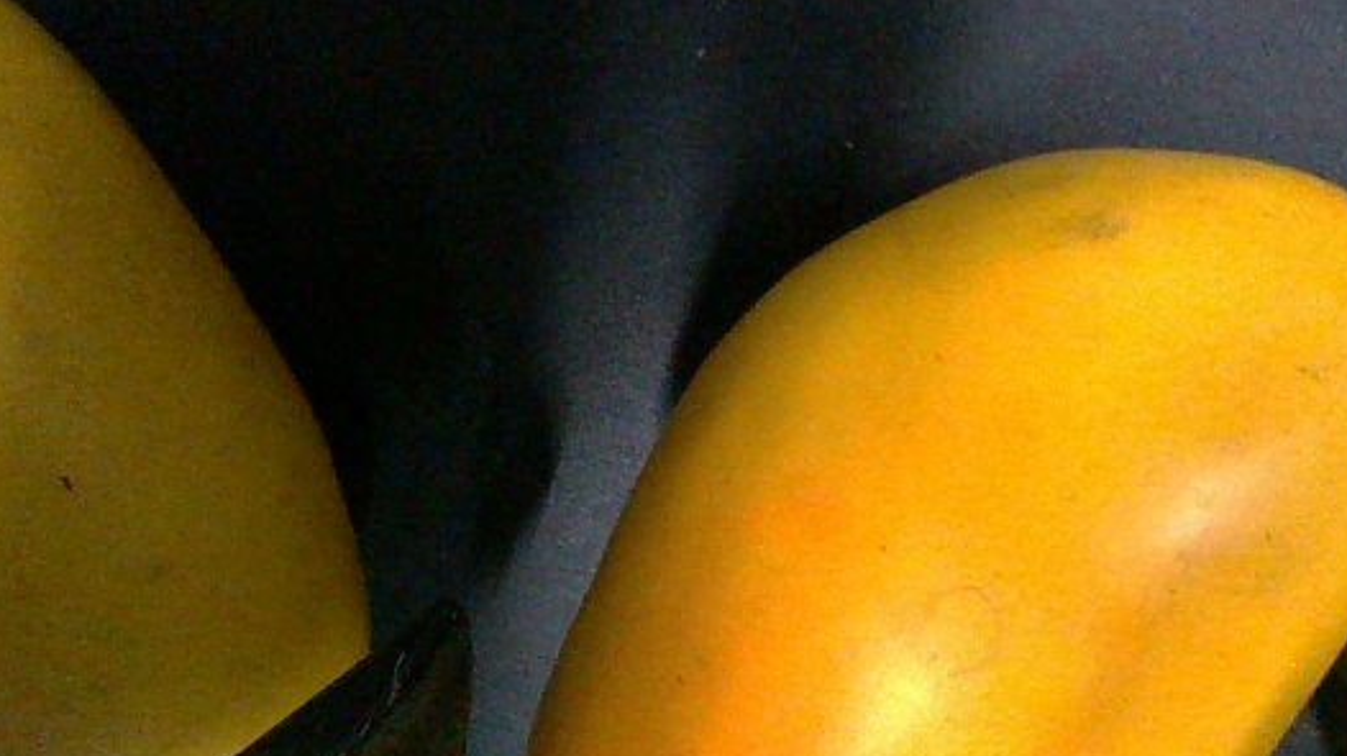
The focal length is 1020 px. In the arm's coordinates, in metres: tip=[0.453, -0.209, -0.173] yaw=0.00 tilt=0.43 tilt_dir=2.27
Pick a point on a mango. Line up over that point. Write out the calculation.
Mango: pixel (1010, 611)
Going straight down, the gripper lands at: (884, 646)
Error right in the image ~ 0.014 m
Error up in the image ~ 0.016 m
Image right, in the arm's axes = (cos(yaw), sin(yaw)) = (cos(0.00), sin(0.00)) = (1.000, 0.000)
Image up, in the arm's axes = (-sin(yaw), cos(yaw)) = (0.000, 1.000)
Move = error right * image right + error up * image up = 0.014 * (1.000, 0.000) + 0.016 * (0.000, 1.000) = (0.014, 0.016) m
Goal = tip + move = (0.453, -0.209) + (0.014, 0.016) = (0.467, -0.193) m
Distance to move = sqrt(0.014**2 + 0.016**2) = 0.021 m
Already lined up (within 0.02 m)? 0.021 >= 0.02, so no
